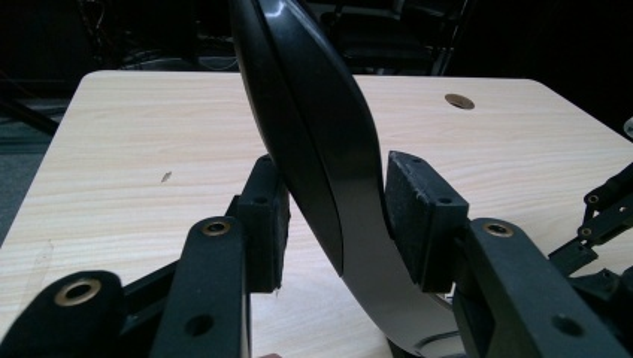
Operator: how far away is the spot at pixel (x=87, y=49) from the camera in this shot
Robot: That's 1.269 metres.
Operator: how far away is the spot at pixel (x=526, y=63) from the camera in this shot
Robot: That's 1.281 metres.
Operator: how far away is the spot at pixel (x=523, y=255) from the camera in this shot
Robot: That's 0.065 metres.
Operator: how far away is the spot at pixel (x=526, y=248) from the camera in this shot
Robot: That's 0.067 metres.
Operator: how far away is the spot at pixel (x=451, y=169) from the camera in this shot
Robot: That's 0.395 metres.
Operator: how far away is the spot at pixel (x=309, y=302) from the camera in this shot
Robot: That's 0.247 metres.
